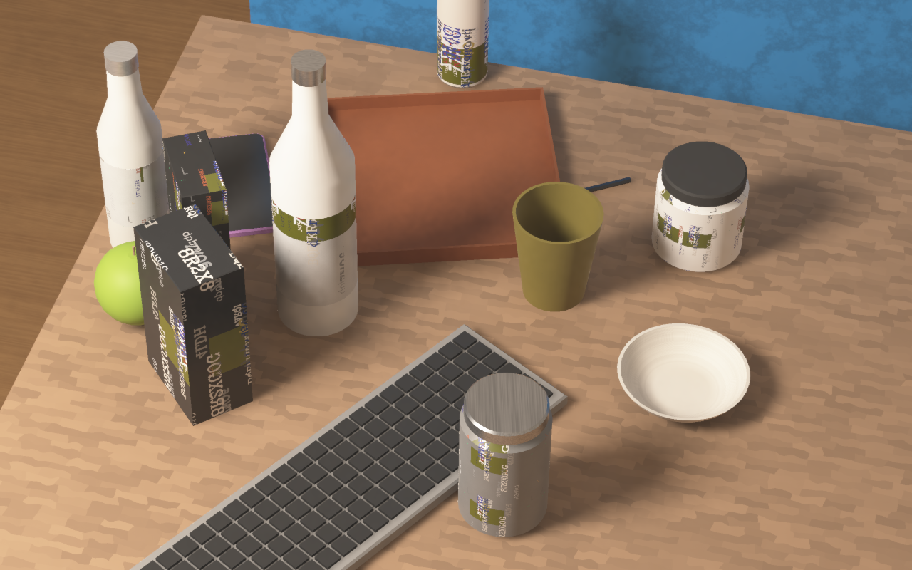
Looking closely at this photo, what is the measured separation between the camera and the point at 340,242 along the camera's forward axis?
2178 mm

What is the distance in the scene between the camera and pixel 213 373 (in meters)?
2.137

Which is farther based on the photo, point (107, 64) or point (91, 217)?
point (91, 217)

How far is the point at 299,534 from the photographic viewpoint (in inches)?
81.10

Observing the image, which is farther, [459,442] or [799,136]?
[799,136]

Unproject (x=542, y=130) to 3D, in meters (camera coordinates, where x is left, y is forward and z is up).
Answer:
(-0.088, 2.456, 0.157)

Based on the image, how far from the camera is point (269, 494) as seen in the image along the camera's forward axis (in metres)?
2.093

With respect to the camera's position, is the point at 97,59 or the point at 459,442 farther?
the point at 97,59

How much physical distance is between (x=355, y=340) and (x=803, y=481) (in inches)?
17.10

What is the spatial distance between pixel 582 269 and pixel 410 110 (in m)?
0.332

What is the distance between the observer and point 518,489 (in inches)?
80.07

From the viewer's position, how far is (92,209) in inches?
143.77

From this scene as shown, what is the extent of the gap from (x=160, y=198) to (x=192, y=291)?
25.3 cm

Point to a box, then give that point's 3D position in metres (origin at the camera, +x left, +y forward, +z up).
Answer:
(194,313), at (0.225, 2.075, -0.025)

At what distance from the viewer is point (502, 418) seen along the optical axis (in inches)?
78.71

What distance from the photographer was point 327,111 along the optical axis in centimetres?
210.1

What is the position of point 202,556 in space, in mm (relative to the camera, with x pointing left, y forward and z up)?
(214, 2042, -230)

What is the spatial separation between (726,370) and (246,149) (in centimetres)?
54.8
